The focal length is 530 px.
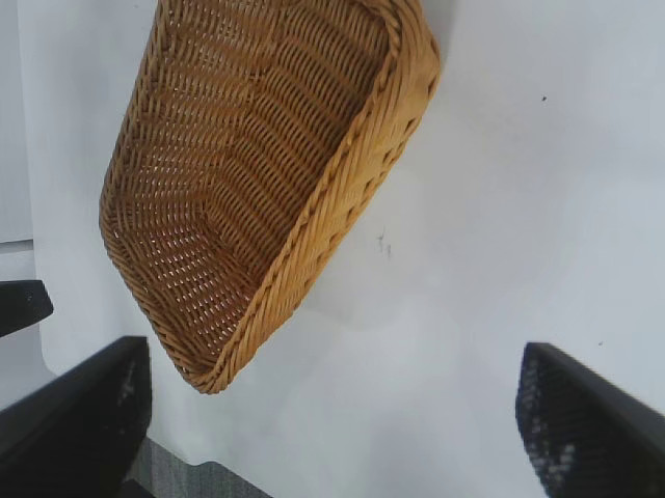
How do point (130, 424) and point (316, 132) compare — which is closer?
point (130, 424)

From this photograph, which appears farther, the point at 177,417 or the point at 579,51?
the point at 177,417

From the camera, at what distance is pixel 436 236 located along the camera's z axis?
318 millimetres

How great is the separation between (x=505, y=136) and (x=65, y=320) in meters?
0.56

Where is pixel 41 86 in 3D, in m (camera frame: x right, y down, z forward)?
(-0.343, -0.176, 0.626)

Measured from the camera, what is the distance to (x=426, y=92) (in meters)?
0.30

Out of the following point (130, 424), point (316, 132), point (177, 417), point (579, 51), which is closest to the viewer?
point (130, 424)

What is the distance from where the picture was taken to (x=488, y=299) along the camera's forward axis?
0.30 meters

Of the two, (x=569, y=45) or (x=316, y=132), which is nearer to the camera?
(x=569, y=45)

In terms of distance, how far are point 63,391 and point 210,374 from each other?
245 mm

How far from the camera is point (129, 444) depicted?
0.358 ft

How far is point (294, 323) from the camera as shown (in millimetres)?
398

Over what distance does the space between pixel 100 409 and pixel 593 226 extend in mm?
241

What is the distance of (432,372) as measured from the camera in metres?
0.33

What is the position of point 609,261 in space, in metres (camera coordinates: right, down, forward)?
(0.133, 0.012, 0.262)

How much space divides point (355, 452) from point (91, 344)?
14.55 inches

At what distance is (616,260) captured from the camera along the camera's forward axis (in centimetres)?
26.0

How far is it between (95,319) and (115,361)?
1.778ft

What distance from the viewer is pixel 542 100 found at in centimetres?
27.6

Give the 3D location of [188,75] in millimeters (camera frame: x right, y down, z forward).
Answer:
(-101, -111, 367)

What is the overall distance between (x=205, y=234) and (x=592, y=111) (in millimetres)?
292

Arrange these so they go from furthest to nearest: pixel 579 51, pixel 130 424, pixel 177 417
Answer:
pixel 177 417 → pixel 579 51 → pixel 130 424

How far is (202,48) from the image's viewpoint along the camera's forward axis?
0.36 metres
